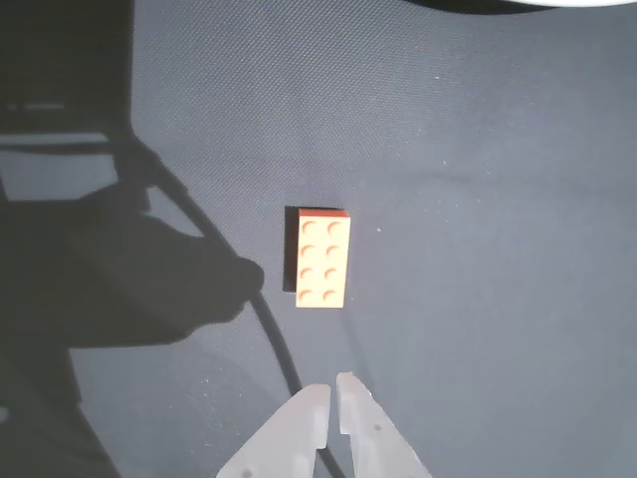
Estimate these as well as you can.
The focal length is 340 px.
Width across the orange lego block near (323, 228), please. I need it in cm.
About 1.6 cm.
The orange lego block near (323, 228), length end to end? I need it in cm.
Somewhere around 3.2 cm.
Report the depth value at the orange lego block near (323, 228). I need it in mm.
107 mm, roughly.
